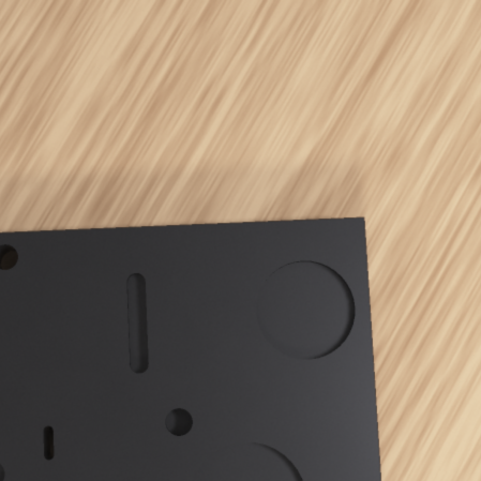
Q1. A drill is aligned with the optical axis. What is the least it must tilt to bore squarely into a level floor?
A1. About 8 degrees.

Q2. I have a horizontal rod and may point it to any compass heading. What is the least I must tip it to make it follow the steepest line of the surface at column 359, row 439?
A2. About 0 degrees.

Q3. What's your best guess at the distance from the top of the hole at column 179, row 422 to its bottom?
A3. About 0.01 m.

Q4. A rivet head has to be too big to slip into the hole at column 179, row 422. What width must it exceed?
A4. About 0.01 m.

